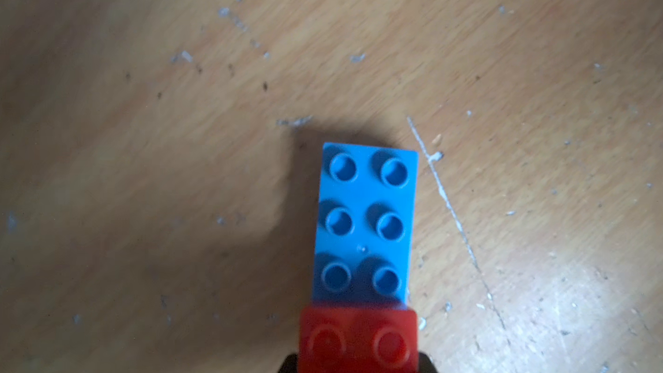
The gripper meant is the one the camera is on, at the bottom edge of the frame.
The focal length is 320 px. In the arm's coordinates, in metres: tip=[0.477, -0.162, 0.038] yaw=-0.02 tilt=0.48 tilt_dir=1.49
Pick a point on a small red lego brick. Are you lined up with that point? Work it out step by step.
Small red lego brick: pixel (356, 343)
Spot straight below the gripper: (350, 367)
Error right in the image ≈ 0.001 m
Error up in the image ≈ 0.011 m
Image right, in the arm's axes = (cos(yaw), sin(yaw)) = (cos(-0.02), sin(-0.02)) = (1.000, -0.020)
Image up, in the arm's axes = (-sin(yaw), cos(yaw)) = (0.020, 1.000)
Move = error right × image right + error up × image up = 0.001 × (1.000, -0.020) + 0.011 × (0.020, 1.000) = (0.001, 0.011) m
Target = tip + move = (0.477, -0.162) + (0.001, 0.011) = (0.478, -0.151) m
Length of the move = √(0.001² + 0.011²) = 0.011 m
Lined up (within 0.02 m)? 0.011 < 0.02, so yes
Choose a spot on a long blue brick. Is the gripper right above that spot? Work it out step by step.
Long blue brick: pixel (369, 177)
Spot straight below the gripper: (350, 367)
Error right in the image ≈ 0.006 m
Error up in the image ≈ 0.053 m
Image right, in the arm's axes = (cos(yaw), sin(yaw)) = (cos(-0.02), sin(-0.02)) = (1.000, -0.020)
Image up, in the arm's axes = (-sin(yaw), cos(yaw)) = (0.020, 1.000)
Move = error right × image right + error up × image up = 0.006 × (1.000, -0.020) + 0.053 × (0.020, 1.000) = (0.007, 0.053) m
Target = tip + move = (0.477, -0.162) + (0.007, 0.053) = (0.484, -0.109) m
Length of the move = √(0.007² + 0.053²) = 0.053 m
Lined up (within 0.02 m)? 0.053 ≥ 0.02, so no
